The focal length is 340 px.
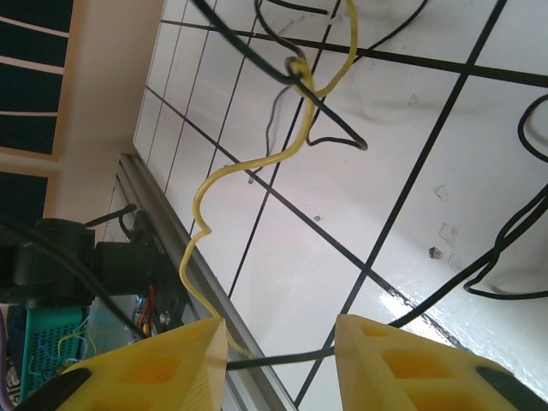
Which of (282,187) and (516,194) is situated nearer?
(516,194)

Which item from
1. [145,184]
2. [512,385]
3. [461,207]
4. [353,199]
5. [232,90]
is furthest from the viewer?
[145,184]

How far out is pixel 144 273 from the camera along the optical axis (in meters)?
0.38

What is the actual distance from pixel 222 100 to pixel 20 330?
0.72 m

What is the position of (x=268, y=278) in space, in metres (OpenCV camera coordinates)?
(-0.004, 0.048, 0.236)

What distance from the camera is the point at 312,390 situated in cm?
19.3

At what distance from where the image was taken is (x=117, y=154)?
25.23 inches

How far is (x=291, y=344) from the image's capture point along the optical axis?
0.21 meters

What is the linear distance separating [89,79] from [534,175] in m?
0.63

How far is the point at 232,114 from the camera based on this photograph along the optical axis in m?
0.30

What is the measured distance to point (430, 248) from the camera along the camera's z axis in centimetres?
14.5

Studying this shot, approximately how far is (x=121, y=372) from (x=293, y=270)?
158 mm

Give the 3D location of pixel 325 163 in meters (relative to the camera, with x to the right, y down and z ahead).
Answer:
(0.031, -0.027, 0.201)

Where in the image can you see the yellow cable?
(257, 163)

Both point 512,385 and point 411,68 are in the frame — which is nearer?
point 512,385

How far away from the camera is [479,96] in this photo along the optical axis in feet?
0.44

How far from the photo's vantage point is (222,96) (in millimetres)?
321

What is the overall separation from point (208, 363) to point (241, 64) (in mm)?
276
